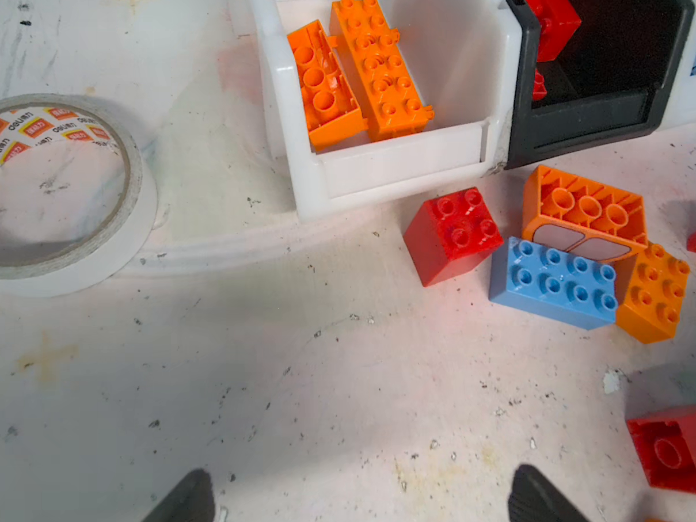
[request] At which pixel can you see any loose bricks, and how far away, in inches?
[reply] (554,281), 8.1in
[request] Give me the range from the camera to the point at (432,373).
[reply] ~7.9in
[request] What is the direct line distance between the bins near (395,170) and the point at (149,122)?
[reply] ~5.8in
[request] Can you tell how far the point at (6,431) is from the camera?
[reply] ~6.6in
